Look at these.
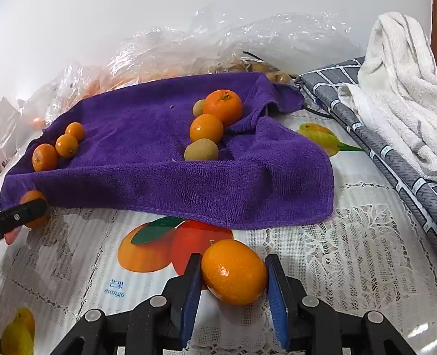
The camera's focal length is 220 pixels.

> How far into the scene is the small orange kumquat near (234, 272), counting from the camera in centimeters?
9.2
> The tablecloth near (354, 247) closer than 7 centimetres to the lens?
no
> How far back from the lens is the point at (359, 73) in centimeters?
23.4
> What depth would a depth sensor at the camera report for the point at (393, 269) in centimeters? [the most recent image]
9.8
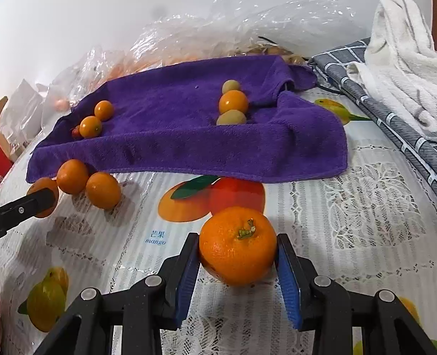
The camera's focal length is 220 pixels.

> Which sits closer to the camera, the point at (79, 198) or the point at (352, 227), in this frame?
point at (352, 227)
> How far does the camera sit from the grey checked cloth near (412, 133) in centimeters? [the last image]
13.7
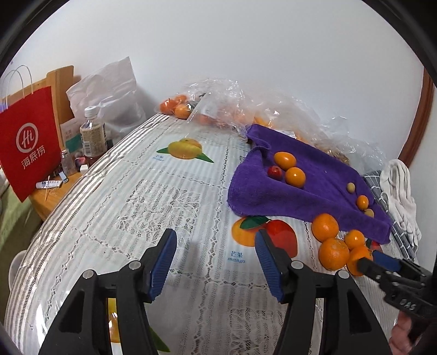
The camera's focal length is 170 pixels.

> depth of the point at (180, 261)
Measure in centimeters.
13.2
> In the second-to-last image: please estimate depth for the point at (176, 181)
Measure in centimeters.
18.7
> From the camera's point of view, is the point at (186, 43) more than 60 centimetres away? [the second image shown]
no
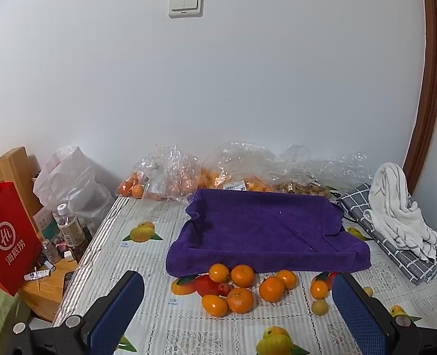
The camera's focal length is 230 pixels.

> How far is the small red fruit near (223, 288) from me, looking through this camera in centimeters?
32.2
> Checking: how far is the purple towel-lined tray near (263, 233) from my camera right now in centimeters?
45.5
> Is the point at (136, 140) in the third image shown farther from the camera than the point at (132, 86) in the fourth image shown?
no
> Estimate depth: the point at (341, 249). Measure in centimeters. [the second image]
11.7
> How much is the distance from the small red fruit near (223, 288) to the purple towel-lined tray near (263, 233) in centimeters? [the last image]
16.9
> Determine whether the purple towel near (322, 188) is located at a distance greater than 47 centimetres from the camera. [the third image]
no
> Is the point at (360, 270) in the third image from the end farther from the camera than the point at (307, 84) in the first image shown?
no
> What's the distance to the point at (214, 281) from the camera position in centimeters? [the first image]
9.4
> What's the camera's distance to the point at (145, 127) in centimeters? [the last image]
63.0
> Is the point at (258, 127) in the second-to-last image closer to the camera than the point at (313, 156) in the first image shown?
no
